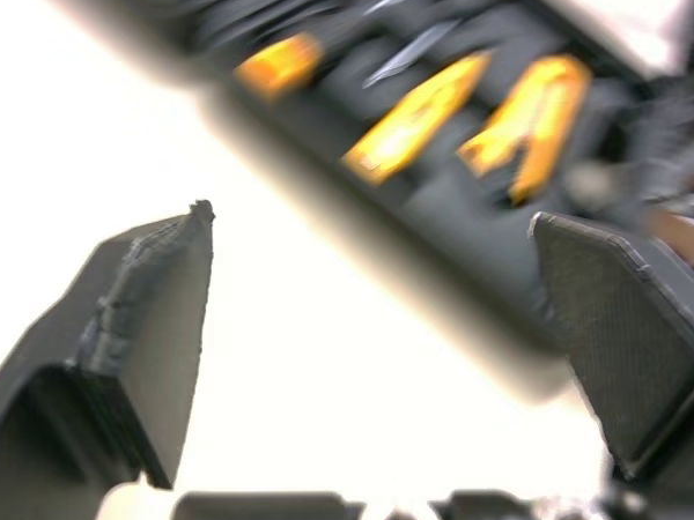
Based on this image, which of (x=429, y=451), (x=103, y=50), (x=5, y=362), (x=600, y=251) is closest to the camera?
(x=5, y=362)

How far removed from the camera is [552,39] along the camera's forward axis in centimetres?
28.5

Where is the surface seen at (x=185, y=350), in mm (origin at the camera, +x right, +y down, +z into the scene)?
(-27, 15, 75)

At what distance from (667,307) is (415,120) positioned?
0.15 meters

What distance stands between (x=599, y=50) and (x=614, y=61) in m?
0.01

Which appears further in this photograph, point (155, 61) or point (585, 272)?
point (155, 61)

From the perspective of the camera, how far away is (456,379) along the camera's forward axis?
0.501ft

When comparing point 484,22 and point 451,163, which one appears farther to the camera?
point 484,22

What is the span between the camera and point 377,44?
0.21 m

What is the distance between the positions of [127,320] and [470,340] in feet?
0.42

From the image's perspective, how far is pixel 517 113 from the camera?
0.20 m

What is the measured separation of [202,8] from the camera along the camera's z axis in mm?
194

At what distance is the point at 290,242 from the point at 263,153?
0.04 m

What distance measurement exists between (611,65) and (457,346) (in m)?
0.23

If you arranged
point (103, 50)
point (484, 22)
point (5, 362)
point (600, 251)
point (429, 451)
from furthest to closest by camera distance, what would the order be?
point (484, 22) → point (103, 50) → point (429, 451) → point (600, 251) → point (5, 362)

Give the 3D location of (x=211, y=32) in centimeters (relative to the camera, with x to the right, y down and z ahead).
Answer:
(-5.7, -9.5, 18.9)

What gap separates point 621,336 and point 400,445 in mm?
84

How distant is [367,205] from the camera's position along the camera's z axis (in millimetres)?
175

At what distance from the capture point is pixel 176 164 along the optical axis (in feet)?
0.55

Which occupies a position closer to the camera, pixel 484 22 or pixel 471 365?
pixel 471 365

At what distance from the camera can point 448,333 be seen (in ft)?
0.53

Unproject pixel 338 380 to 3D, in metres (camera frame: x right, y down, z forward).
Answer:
(-0.003, 0.038, 0.143)

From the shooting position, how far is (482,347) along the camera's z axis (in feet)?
0.53
